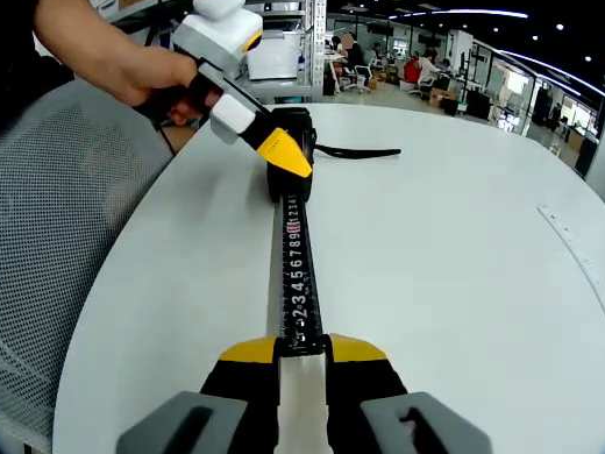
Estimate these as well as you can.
The point at (107, 250) appears at a camera distance of 9 in.
The point at (130, 85) lies at roughly 6 in from the camera.
The numbered blade at pixel (296, 269) is at a depth of 6 in.
